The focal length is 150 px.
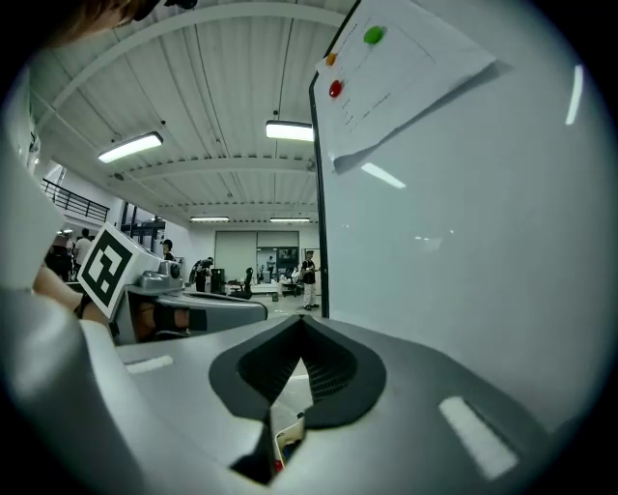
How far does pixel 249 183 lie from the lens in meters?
2.688

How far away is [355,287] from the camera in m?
0.146

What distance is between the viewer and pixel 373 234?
0.405 ft

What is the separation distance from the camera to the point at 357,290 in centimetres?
14.3

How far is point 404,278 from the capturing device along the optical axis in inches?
3.64

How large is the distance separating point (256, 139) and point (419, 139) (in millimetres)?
2177

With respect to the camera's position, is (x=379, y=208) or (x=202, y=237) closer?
(x=379, y=208)

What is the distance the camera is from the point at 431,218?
0.073m

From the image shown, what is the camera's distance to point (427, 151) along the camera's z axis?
6.9 centimetres

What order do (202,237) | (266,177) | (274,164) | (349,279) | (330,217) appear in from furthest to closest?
(202,237) → (266,177) → (274,164) → (330,217) → (349,279)

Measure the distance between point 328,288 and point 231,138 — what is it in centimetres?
222.5

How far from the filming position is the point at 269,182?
2736 millimetres

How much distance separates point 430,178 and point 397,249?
5.5cm

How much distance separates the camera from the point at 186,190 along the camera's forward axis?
2.590 metres

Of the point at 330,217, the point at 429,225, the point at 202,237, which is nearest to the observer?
the point at 429,225

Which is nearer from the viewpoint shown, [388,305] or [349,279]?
[388,305]

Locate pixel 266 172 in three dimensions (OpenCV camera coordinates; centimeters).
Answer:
(-71.2, -128.7, 240.4)

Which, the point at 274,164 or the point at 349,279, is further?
the point at 274,164

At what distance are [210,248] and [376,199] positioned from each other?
16.009 feet

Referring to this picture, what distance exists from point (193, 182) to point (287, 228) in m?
2.759

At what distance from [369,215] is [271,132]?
159.1 cm

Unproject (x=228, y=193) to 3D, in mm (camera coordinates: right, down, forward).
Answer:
(-1801, -1163, 3014)

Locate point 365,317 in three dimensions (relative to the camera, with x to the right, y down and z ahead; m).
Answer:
(0.057, 0.072, 0.128)
